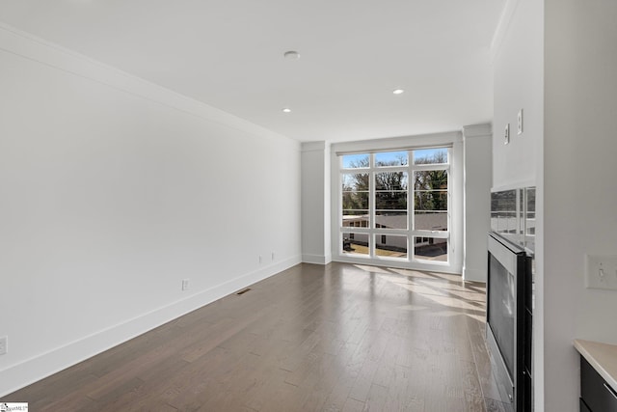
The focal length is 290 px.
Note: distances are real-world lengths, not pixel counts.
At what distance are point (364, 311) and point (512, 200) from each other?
7.83ft

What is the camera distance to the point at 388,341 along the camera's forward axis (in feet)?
9.31

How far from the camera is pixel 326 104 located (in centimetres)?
375

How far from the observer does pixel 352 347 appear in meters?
2.71

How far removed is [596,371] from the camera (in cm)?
99

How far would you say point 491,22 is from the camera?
202cm

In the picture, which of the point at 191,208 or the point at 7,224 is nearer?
the point at 7,224

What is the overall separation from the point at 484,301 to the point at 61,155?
16.3 ft

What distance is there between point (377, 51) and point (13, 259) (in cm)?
322

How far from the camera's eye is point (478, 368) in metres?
2.37

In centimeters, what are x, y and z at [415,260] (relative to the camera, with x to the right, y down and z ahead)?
(214, 108, 576)

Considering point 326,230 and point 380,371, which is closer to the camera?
point 380,371

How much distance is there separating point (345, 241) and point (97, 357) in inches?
190

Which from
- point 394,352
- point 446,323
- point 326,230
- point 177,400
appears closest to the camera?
point 177,400

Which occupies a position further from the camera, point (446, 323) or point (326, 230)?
point (326, 230)

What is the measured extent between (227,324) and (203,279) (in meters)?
0.84

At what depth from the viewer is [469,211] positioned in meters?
4.88

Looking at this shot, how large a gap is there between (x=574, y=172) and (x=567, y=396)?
0.86 m

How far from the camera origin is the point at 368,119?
14.5 ft

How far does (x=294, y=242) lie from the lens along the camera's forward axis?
6.07m

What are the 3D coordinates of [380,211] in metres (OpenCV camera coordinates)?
(1.53, 0.12, 6.15)

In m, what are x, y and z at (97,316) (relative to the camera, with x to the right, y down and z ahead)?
(-1.92, 1.01, 2.63)

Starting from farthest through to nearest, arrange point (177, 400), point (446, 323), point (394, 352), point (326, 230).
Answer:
1. point (326, 230)
2. point (446, 323)
3. point (394, 352)
4. point (177, 400)
